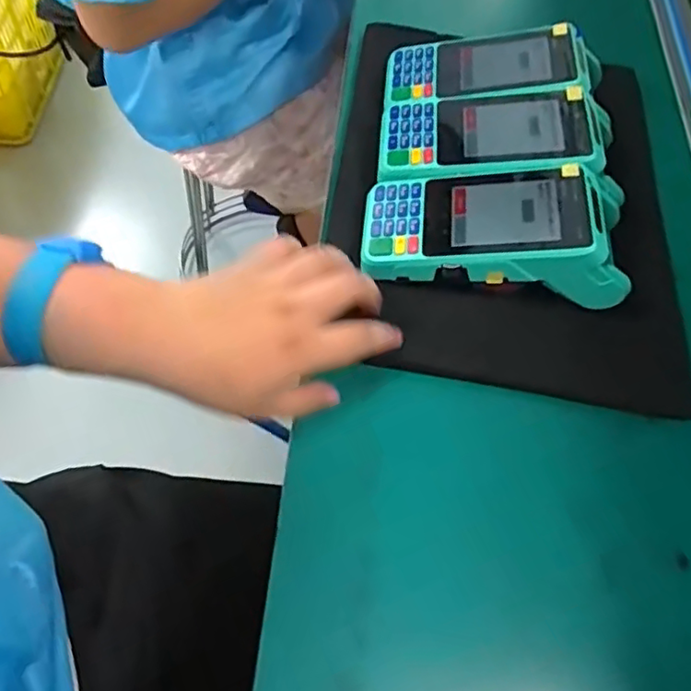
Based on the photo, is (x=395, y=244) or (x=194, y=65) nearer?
(x=395, y=244)

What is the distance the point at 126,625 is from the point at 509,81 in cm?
49.3

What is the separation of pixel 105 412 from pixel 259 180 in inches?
14.89

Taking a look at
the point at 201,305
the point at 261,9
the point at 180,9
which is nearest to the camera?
the point at 201,305

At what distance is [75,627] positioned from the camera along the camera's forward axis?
43.0 centimetres

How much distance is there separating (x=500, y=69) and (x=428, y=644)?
40.4 centimetres

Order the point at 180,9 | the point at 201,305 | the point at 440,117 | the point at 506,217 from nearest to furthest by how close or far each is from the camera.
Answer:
the point at 201,305 → the point at 506,217 → the point at 440,117 → the point at 180,9

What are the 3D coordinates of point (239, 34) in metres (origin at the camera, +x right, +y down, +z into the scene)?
(-0.121, -0.354, 0.693)

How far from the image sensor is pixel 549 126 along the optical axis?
42.8 cm

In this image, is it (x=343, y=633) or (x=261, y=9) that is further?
(x=261, y=9)

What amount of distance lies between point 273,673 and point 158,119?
638 millimetres

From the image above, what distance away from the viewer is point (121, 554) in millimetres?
463

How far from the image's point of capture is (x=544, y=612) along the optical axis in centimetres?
32.5

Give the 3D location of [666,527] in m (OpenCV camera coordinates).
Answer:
(0.184, 0.104, 0.359)

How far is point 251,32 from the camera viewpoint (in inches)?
27.47

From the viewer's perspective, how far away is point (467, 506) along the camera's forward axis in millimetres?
342

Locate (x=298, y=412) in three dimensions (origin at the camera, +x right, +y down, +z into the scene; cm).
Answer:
(-2.7, 3.9, 35.6)

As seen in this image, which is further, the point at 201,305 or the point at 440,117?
the point at 440,117

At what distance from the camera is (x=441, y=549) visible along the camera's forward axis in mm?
337

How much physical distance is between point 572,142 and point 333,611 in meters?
0.334

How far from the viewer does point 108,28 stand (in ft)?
1.849

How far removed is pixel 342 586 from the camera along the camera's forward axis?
331 millimetres

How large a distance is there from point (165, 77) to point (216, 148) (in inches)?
4.01
